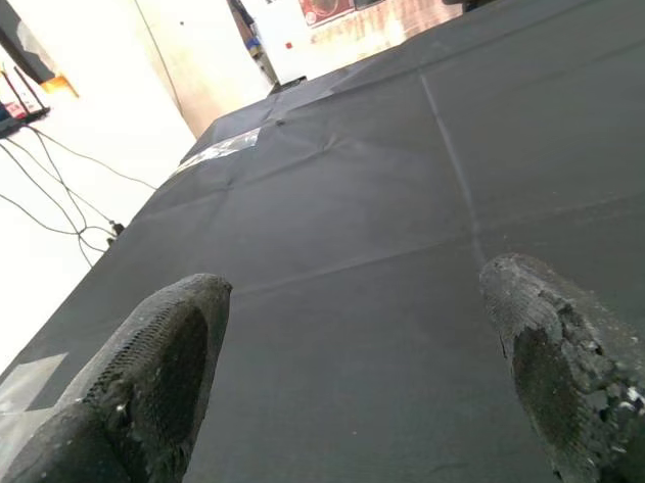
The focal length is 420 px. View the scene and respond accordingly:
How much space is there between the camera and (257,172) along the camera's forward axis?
453 millimetres

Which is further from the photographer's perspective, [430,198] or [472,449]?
[430,198]

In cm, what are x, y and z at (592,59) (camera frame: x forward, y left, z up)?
(35.3, -23.2, 15.6)

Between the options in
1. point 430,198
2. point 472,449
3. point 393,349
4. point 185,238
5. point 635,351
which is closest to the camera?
point 635,351

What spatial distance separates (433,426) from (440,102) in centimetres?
32.3

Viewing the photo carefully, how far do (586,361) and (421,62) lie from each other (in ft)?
1.68

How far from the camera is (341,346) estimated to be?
0.22 metres

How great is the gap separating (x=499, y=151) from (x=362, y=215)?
0.362ft

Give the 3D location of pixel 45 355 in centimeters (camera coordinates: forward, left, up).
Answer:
(33.5, 22.2, -9.2)

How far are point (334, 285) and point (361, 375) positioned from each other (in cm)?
6.8

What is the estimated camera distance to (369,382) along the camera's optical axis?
20.1 centimetres

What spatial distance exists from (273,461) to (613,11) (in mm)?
503

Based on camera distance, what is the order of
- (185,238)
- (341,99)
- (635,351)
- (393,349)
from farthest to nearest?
(341,99), (185,238), (393,349), (635,351)

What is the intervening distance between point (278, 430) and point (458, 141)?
0.25 metres

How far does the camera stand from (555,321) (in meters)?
0.07

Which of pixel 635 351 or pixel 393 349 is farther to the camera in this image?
pixel 393 349

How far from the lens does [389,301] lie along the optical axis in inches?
9.18

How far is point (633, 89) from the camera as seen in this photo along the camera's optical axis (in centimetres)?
29.7

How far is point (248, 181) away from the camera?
1.450 ft

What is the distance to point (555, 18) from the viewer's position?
0.45 m

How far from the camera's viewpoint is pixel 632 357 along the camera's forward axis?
0.06 m

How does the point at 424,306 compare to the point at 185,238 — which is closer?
the point at 424,306

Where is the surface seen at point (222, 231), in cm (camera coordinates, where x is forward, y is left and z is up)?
(37.8, 9.1, 0.9)
